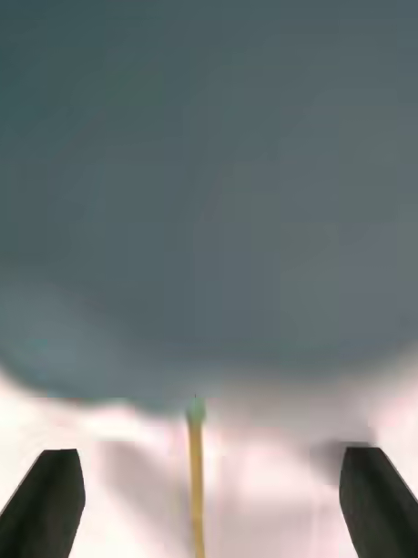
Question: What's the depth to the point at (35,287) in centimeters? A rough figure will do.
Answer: 11

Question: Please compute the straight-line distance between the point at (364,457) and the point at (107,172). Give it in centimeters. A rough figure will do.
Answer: 10

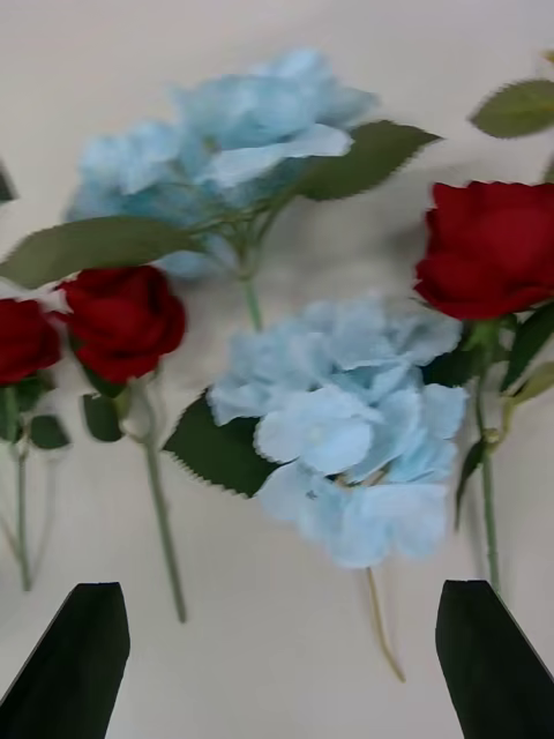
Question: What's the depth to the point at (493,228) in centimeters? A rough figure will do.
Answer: 21

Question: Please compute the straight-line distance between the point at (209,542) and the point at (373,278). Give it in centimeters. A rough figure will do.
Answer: 25

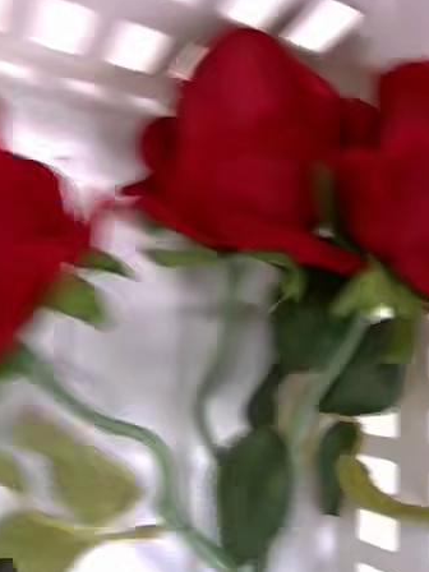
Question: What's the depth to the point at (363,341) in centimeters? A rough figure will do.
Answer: 17

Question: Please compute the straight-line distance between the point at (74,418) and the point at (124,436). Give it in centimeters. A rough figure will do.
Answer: 2

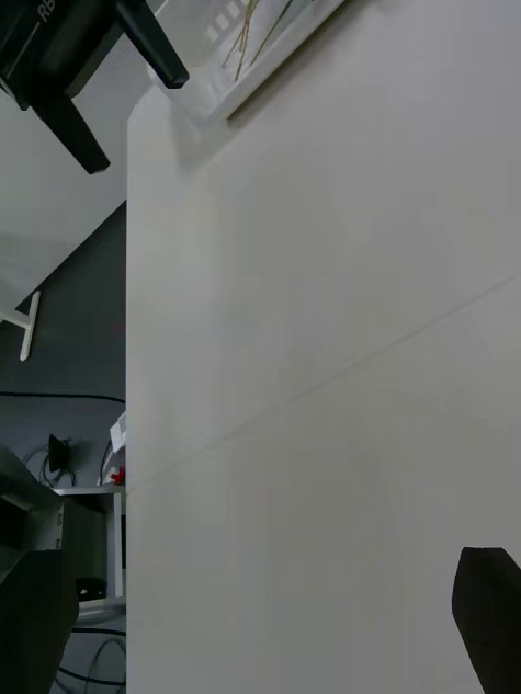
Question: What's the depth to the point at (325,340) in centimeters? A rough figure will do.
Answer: 36

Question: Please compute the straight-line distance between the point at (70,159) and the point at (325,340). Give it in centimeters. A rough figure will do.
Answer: 251

